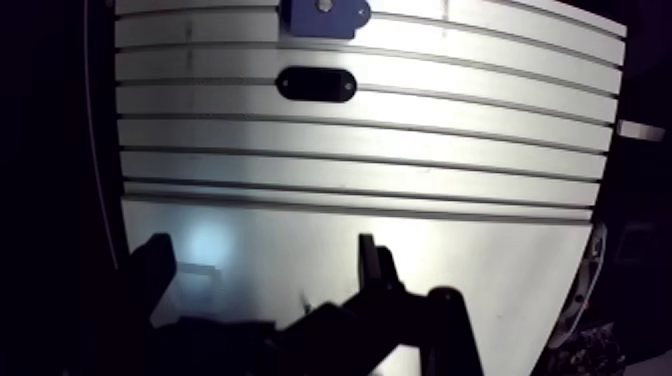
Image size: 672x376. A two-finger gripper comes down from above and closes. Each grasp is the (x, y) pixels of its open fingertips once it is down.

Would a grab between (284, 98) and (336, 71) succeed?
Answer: No

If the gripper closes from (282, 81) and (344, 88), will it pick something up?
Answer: No

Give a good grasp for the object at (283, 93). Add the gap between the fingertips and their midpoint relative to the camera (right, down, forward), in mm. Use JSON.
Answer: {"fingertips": [[315, 110], [318, 59]], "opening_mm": 68, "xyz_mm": [-20, -149, 491]}

